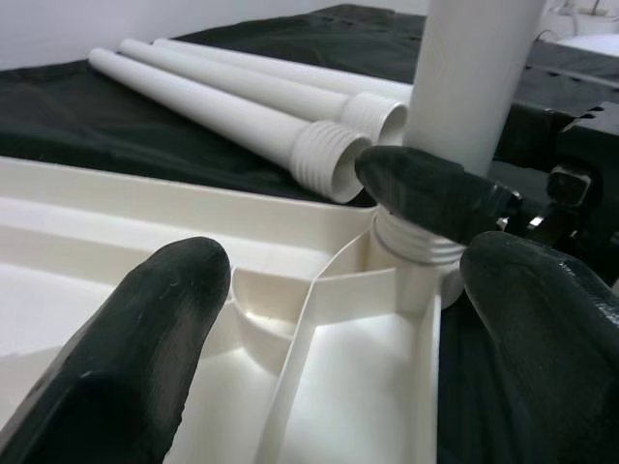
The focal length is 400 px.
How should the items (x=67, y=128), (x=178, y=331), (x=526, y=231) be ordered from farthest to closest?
(x=67, y=128) → (x=526, y=231) → (x=178, y=331)

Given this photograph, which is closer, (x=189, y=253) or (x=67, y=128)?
(x=189, y=253)

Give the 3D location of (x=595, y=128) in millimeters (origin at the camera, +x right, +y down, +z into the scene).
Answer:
(85, -30, 118)

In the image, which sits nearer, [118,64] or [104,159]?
[104,159]

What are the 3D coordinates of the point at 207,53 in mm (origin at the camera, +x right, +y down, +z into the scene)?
(-118, -193, 436)

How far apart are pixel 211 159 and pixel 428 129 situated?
0.198 metres

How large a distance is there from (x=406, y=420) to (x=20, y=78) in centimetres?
47.9

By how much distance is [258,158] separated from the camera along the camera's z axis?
308 millimetres

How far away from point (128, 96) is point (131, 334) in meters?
0.416

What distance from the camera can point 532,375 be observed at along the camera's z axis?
72mm

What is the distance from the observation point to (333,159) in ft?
0.778

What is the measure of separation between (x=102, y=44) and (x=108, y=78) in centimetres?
3.8

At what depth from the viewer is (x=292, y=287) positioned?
174 mm

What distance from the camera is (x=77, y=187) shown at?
24.3 cm

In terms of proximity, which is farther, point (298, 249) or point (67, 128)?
point (67, 128)

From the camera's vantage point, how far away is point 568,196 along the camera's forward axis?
12.4cm

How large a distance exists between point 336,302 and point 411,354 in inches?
1.54

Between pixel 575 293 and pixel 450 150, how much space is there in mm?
89

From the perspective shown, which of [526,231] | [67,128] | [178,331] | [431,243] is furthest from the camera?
[67,128]

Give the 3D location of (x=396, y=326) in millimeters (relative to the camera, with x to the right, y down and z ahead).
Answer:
(38, 45, 179)

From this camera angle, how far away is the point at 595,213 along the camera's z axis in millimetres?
122

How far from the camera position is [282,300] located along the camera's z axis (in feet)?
0.583

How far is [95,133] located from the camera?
32.6cm
